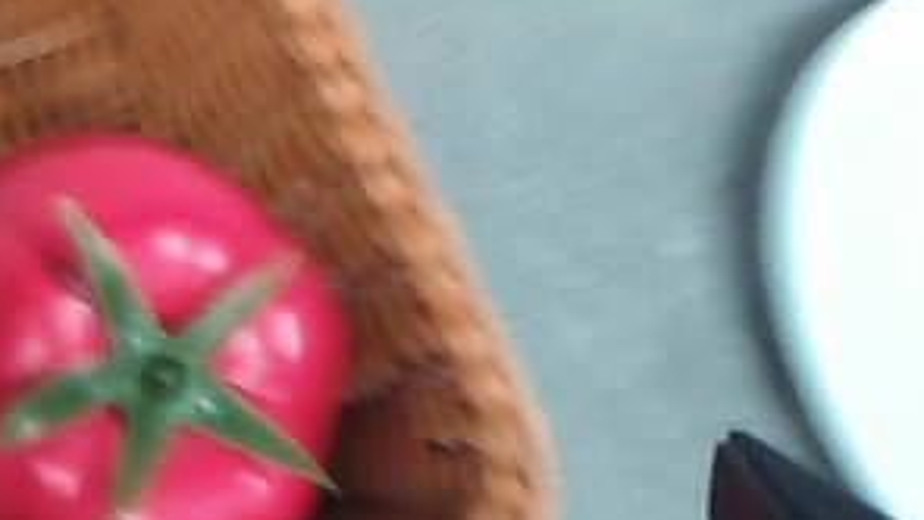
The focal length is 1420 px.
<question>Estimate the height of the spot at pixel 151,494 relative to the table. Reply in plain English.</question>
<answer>Its height is 0.071 m.</answer>
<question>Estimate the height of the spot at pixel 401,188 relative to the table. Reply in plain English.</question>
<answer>It's 0.063 m up.</answer>
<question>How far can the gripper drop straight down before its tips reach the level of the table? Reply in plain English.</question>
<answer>The drop is 0.176 m.</answer>
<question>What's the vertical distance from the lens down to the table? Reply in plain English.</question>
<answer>It's 0.299 m up.</answer>
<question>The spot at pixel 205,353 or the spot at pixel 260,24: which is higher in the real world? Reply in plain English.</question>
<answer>The spot at pixel 205,353 is higher.</answer>
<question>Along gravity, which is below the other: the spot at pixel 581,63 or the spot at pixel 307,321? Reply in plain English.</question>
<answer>The spot at pixel 581,63 is lower.</answer>
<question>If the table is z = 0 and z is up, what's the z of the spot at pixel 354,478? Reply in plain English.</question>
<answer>It's 0.035 m up.</answer>
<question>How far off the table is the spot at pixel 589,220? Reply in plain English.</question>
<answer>Its height is 0.000 m.</answer>
